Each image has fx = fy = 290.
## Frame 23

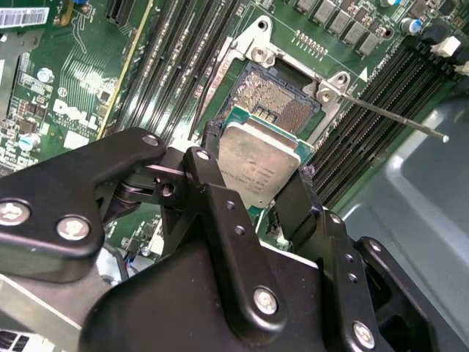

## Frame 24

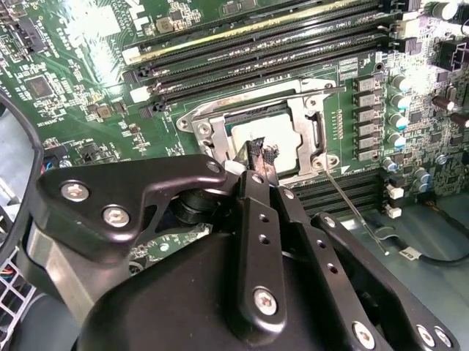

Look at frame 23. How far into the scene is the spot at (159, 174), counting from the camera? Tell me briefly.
Estimated at 105 mm.
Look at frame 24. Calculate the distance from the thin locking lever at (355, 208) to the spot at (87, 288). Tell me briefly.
It's about 211 mm.
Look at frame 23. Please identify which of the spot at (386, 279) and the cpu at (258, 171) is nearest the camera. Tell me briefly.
The spot at (386, 279) is in front.
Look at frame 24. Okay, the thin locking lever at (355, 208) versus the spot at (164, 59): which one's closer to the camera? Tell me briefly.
Going with the spot at (164, 59).
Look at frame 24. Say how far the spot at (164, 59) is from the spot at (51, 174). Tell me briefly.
approx 109 mm
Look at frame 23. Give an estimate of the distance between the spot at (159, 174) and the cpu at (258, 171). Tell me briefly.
About 59 mm.
